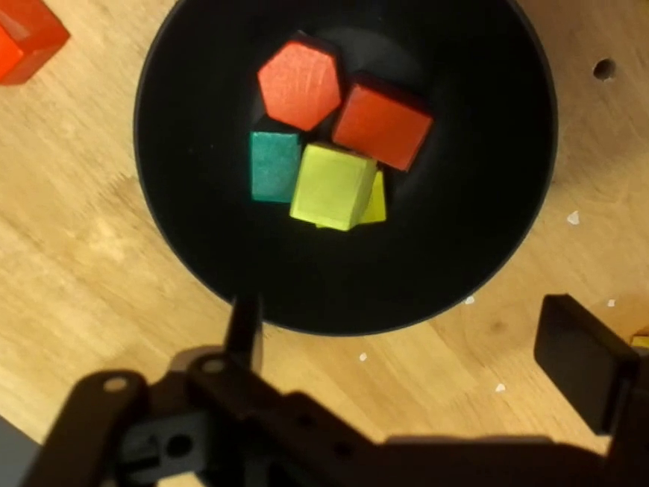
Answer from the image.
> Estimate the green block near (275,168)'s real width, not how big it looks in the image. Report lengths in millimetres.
23 millimetres
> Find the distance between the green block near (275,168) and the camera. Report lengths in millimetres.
260 millimetres
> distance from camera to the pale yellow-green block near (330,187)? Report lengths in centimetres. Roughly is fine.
25 centimetres
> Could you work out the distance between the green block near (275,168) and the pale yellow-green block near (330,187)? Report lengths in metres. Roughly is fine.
0.03 metres
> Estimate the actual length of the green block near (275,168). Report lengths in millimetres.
33 millimetres
